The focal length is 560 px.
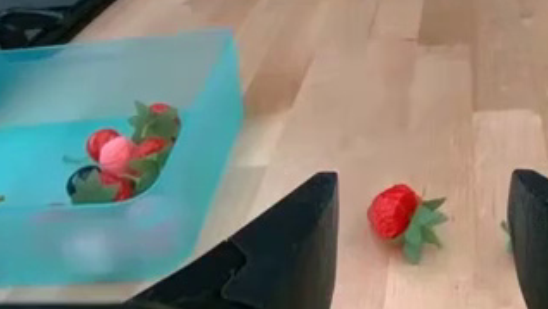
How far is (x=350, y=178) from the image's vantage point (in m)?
0.368

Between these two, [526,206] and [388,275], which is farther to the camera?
[388,275]

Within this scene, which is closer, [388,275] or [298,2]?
[388,275]

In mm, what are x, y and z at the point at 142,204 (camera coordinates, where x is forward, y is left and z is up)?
(306, 66, -25)

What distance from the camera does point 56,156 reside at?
1.546 feet

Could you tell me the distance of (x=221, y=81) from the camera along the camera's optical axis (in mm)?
398

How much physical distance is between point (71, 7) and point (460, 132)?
492 mm

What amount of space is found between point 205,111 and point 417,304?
18.0 cm

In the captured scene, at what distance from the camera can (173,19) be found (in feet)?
2.103

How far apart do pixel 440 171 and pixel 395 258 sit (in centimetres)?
7.5

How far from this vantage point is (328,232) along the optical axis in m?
0.095

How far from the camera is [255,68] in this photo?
512 millimetres

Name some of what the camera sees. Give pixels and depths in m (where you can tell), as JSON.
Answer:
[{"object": "container", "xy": [188, 116]}, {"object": "red fruit", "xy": [398, 213], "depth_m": 0.303}]

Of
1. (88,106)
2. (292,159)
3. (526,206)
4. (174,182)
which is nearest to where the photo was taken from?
(526,206)

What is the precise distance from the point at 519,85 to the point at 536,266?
35.6 cm

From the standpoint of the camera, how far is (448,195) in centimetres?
33.4

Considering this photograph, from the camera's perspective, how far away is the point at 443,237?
311 millimetres

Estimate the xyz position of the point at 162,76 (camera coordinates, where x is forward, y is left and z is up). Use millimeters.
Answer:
(469, 87, 63)
